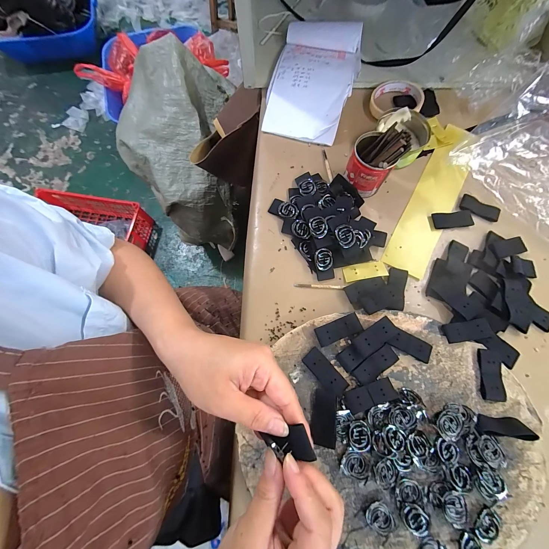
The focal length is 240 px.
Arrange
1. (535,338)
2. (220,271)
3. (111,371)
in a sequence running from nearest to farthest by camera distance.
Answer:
1. (111,371)
2. (535,338)
3. (220,271)

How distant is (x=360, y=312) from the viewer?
1.103 ft

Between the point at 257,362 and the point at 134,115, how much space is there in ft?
3.245

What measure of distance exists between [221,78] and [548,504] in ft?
4.089

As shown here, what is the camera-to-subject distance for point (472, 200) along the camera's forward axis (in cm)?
39.8

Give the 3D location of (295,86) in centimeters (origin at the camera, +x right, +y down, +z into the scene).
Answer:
(3.9, -34.0, 44.1)

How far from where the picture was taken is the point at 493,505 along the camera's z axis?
0.907 feet

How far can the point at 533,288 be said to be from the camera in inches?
14.06

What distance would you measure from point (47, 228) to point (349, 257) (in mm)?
336

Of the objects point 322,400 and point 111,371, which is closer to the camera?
point 111,371

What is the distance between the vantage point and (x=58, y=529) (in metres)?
0.148

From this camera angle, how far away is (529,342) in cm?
34.2

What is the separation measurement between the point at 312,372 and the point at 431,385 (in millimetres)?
153

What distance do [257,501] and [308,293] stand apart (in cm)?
23.4

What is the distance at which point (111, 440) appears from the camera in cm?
18.9

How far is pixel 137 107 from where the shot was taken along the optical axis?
83.9cm

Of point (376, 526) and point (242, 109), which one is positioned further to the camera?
point (242, 109)

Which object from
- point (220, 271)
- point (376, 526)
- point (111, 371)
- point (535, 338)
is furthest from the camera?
point (220, 271)

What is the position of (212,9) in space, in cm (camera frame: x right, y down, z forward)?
(-35.0, -149.0, 137.1)

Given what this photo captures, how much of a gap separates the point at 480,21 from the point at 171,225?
1174 mm

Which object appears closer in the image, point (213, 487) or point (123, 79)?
point (213, 487)

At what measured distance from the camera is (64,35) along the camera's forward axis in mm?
1432

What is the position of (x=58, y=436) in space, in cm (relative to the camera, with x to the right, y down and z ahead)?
(-14.4, 10.8, 16.3)
